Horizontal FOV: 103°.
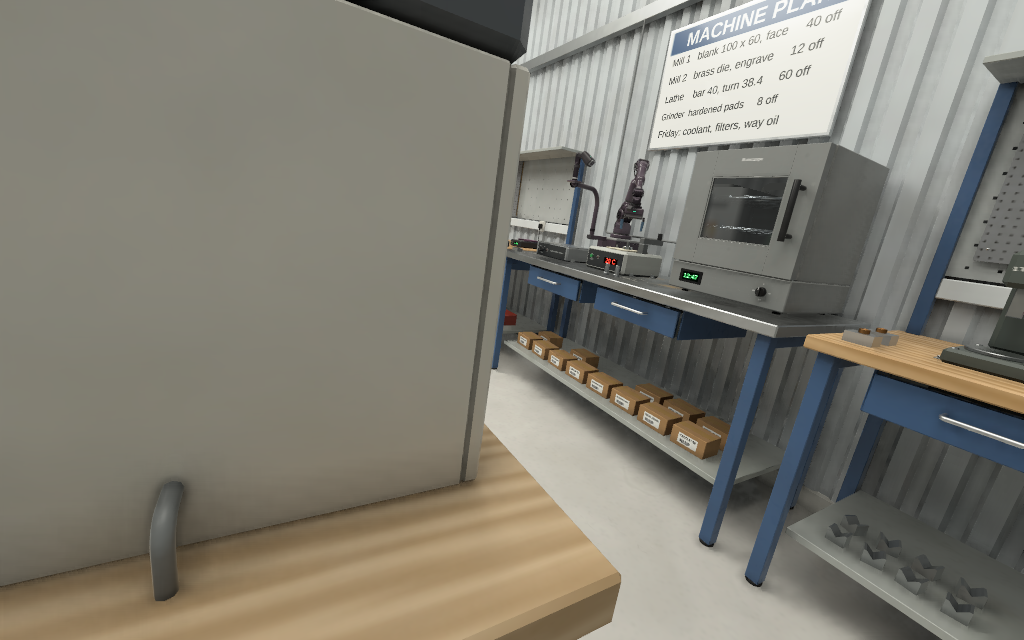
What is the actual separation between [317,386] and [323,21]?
0.634ft

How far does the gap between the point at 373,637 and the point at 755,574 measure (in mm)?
1604

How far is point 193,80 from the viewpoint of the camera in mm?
184

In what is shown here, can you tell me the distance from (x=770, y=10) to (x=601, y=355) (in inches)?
81.04

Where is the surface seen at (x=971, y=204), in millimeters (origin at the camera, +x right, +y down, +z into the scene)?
(1531, -385, 1371)

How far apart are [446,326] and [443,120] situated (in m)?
0.13

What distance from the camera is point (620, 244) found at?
2481 millimetres

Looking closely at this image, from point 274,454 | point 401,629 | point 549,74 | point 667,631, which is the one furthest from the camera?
point 549,74

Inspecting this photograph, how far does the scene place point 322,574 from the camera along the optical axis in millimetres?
231

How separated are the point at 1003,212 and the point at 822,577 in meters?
1.34

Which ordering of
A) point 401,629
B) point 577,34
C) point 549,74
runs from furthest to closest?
point 549,74
point 577,34
point 401,629

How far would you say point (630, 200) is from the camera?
2.46 m

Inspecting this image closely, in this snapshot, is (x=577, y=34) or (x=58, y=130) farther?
(x=577, y=34)

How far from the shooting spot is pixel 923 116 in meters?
1.50

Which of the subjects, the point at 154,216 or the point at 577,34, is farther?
the point at 577,34

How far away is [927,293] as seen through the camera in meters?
1.46

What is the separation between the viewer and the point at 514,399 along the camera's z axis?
2.52m

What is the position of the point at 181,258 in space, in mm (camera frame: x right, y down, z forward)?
(-160, -30, 199)

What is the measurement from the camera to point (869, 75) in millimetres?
1622

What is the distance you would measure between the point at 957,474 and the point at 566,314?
2.14m

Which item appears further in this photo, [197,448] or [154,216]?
[197,448]

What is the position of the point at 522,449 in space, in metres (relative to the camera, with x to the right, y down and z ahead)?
(0.051, 0.625, 1.986)

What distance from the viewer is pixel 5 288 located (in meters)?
0.17
